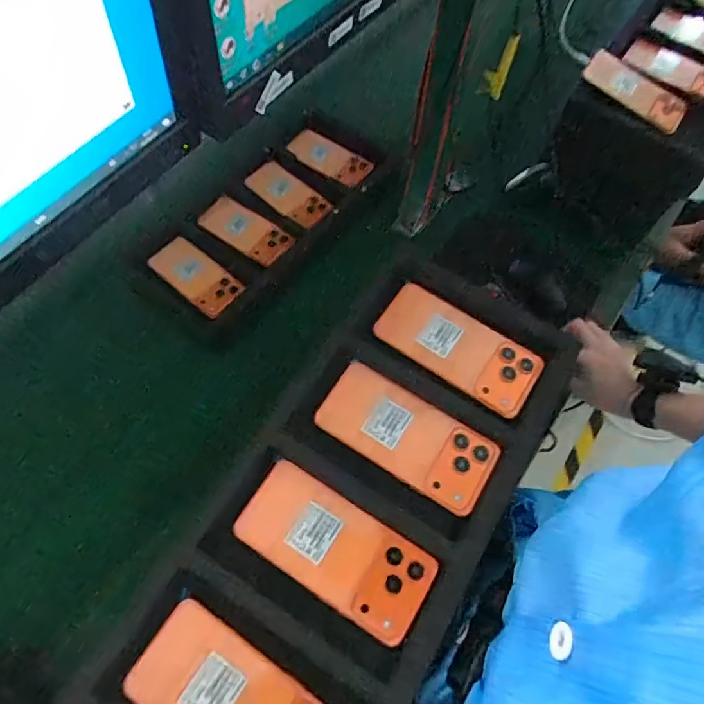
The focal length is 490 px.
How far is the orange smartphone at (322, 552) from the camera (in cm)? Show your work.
Edges: (252, 495), (420, 610)
Physical size across the view ~ 17.0 cm
Size in the image = sqrt((420 - 252)**2 + (610 - 495)**2) = 204 px
Depth = focal length * physical size / size in the image = 490 * 17.0 / 204 = 40.8 cm
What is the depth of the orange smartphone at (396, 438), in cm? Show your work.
Edges: (330, 389), (485, 486)
Physical size across the view ~ 17.0 cm
Size in the image = sqrt((485 - 330)**2 + (486 - 389)**2) = 183 px
Depth = focal length * physical size / size in the image = 490 * 17.0 / 183 = 45.5 cm
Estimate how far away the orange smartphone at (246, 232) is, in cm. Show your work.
Edges: (208, 207), (283, 254)
Physical size across the view ~ 14.7 cm
Size in the image = sqrt((283 - 208)**2 + (254 - 207)**2) = 89 px
Depth = focal length * physical size / size in the image = 490 * 14.7 / 89 = 80.9 cm
